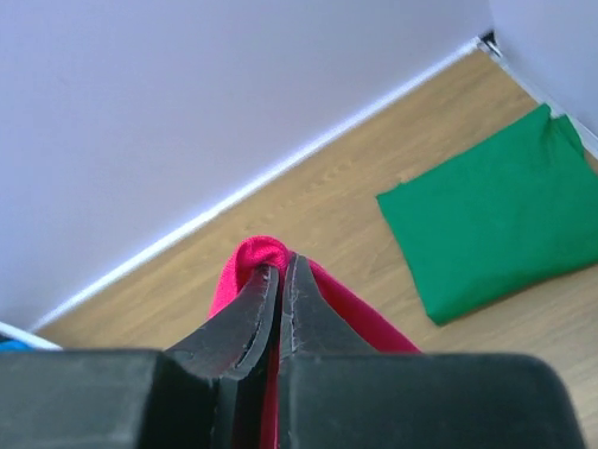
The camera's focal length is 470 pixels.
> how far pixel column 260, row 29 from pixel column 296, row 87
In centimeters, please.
11.3 cm
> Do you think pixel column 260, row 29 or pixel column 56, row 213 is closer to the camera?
pixel column 260, row 29
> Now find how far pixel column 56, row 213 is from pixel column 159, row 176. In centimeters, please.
17.0 cm
